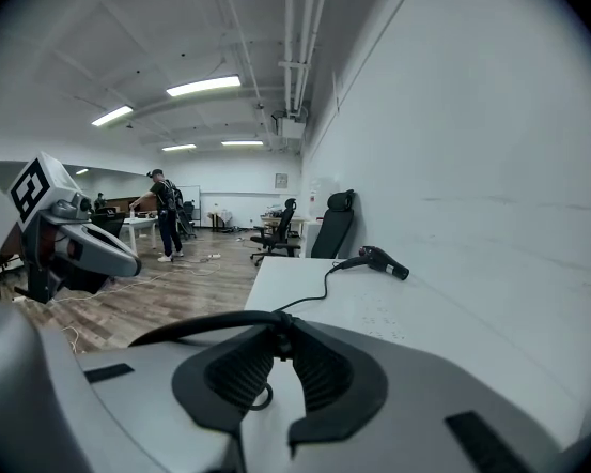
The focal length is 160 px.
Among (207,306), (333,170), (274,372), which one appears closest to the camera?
(274,372)

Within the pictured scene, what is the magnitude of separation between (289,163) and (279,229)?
316.0 cm

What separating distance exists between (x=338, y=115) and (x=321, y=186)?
2.946 feet

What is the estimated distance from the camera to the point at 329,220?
1.430 meters

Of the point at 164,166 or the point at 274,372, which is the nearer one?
the point at 274,372

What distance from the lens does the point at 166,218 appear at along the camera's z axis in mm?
2487

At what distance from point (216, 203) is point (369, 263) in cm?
531.3

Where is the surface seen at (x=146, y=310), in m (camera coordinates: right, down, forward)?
(-1.507, 0.746, 1.173)

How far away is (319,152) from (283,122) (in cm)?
138.4

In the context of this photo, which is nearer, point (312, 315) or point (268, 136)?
point (312, 315)

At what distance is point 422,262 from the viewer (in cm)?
52.5

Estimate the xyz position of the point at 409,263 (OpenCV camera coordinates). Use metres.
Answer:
(0.479, 0.109, 0.597)

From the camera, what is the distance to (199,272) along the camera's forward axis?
7.305 ft

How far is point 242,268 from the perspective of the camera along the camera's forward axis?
2.563 m

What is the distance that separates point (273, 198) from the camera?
16.661ft

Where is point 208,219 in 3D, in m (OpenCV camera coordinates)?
(-2.890, -0.577, 4.985)

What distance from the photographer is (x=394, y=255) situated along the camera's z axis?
2.317ft

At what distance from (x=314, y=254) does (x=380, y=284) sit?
39.39 inches

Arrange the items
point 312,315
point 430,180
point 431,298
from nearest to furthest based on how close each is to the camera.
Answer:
point 312,315
point 431,298
point 430,180

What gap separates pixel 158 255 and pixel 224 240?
1754 millimetres

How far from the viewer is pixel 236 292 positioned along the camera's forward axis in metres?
1.826

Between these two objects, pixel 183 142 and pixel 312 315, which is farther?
pixel 183 142

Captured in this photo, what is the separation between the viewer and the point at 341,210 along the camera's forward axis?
4.102ft
